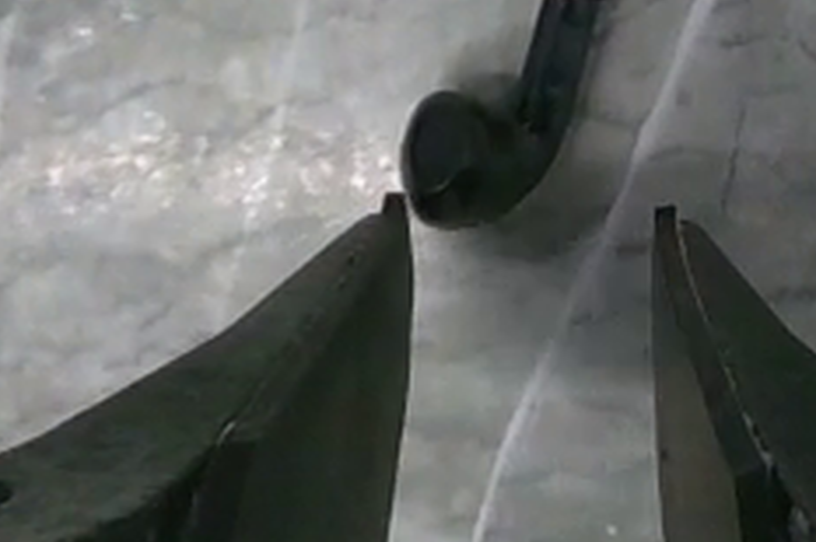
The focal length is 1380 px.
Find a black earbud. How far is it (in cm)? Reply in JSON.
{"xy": [474, 155], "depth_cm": 14.7}
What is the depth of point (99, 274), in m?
0.171
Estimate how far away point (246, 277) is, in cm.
16.8
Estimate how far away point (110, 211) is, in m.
0.168
